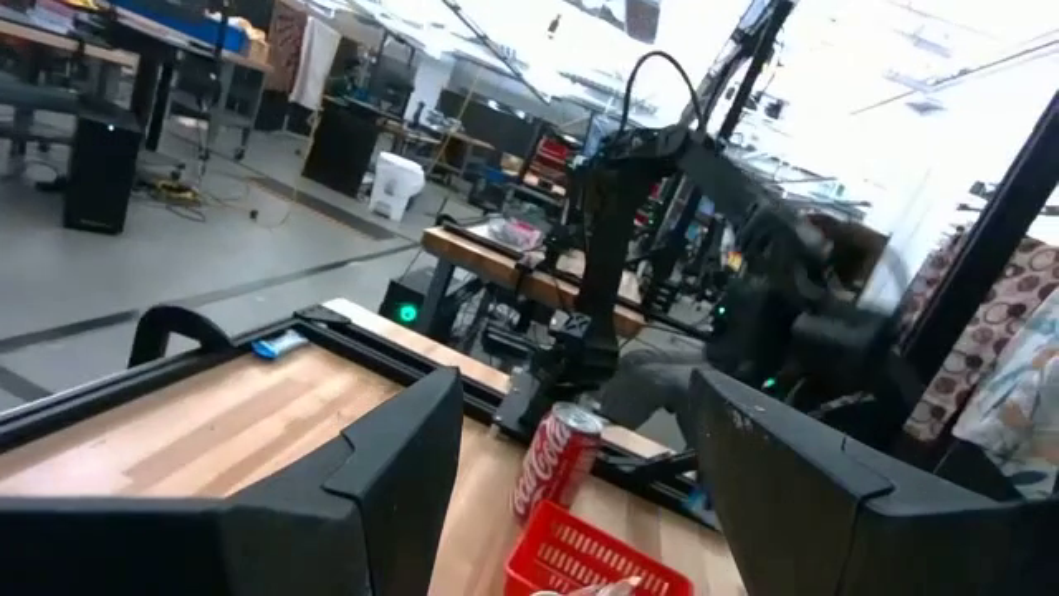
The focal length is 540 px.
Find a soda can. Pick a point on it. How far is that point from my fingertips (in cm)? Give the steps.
Where the fingertips would meet: at (582, 396), depth ≈ 11.0 cm
Soda can: at (568, 437), depth ≈ 51.9 cm
Ahead = object depth - fingertip depth = 51.9 - 11.0 = 40.9 cm
Right of the fingertips ≈ 2.4 cm
Down from the fingertips ≈ 11.2 cm
Straight-line distance = sqrt(ahead^2 + right^2 + down^2) = sqrt(40.9^2 + 2.4^2 + 11.2^2) = 42.5 cm
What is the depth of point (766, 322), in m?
0.486
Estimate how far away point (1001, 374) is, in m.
2.558
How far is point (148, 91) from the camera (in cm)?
352.1
